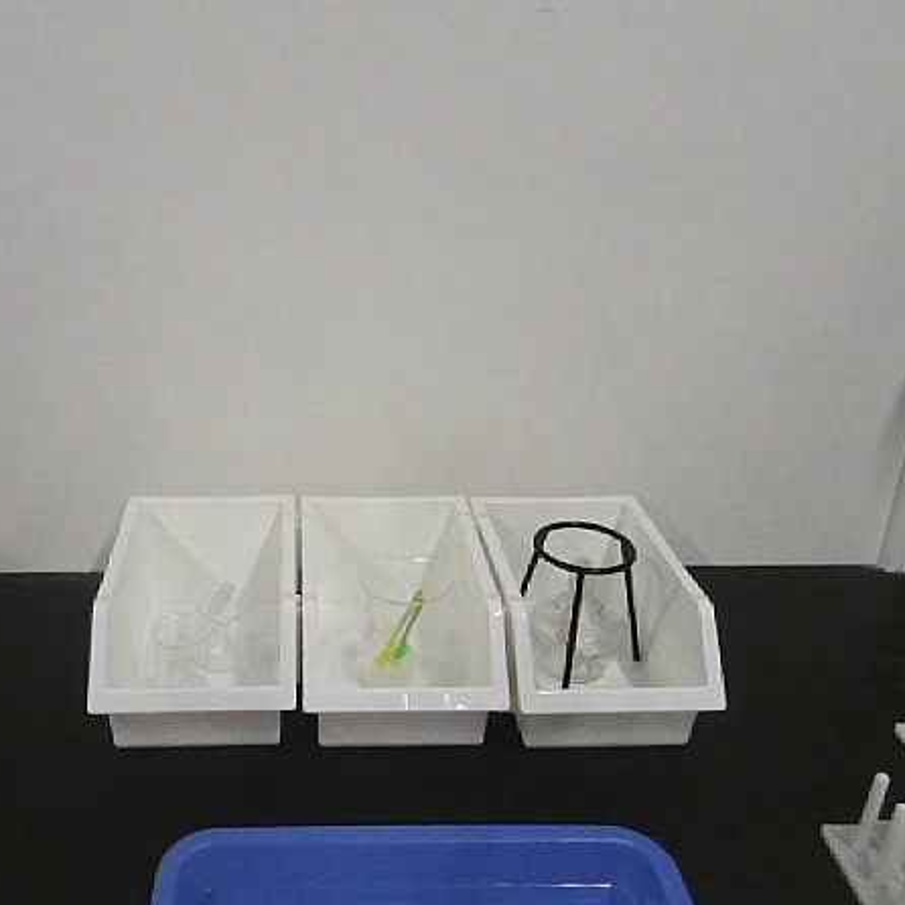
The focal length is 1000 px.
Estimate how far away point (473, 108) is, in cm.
84.9
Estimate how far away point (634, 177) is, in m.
0.88
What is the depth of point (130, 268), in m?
0.89
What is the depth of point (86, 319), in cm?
91.1
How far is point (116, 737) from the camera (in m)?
0.77
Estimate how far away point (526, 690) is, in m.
0.74
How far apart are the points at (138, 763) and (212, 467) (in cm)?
31.1
